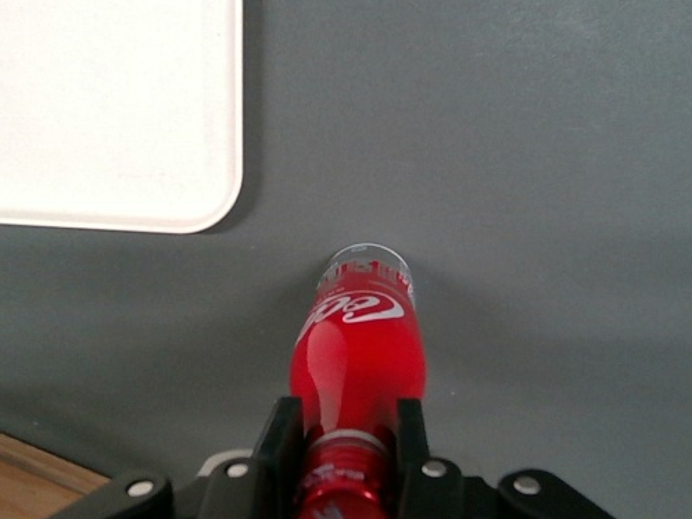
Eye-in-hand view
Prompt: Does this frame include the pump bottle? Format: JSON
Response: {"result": false}

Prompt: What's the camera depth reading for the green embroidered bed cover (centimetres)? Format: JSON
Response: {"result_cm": null}

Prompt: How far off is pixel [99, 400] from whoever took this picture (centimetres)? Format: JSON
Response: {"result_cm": 32.1}

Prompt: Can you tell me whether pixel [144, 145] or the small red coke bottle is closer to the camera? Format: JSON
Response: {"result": "small red coke bottle"}

